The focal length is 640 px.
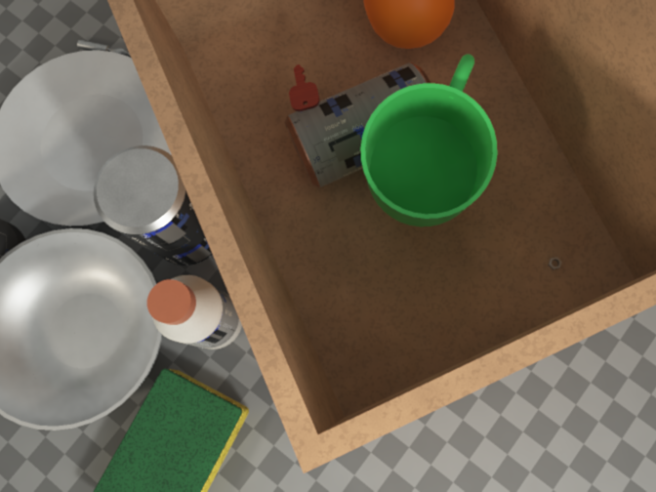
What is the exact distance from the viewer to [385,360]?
1.750 feet

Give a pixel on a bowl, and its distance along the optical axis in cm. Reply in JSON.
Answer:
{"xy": [61, 329], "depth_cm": 56.2}

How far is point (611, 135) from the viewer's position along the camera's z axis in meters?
0.466

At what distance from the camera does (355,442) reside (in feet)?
1.027

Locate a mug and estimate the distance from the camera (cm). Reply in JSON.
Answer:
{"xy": [429, 151], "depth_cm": 50.8}

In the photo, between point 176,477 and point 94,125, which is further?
point 94,125

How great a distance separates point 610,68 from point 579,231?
0.525 ft

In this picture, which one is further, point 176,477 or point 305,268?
point 305,268

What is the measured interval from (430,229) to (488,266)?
6.0 centimetres

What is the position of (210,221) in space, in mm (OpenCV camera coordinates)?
(-62, -13, 345)

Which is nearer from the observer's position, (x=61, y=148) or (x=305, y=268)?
(x=305, y=268)

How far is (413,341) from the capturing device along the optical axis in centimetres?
53.5

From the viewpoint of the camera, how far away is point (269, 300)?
1.231 ft

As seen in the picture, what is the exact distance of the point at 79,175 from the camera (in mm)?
593

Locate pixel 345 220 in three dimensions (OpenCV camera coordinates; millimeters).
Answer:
(15, -23, 564)

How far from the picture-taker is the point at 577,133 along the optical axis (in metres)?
0.518

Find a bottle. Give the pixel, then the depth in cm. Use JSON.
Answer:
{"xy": [193, 312], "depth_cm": 45.4}

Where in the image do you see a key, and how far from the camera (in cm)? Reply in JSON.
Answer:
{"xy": [303, 92], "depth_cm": 53.0}

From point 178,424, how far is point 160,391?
29 millimetres

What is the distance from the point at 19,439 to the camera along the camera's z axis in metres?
0.549

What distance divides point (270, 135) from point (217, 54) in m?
0.098
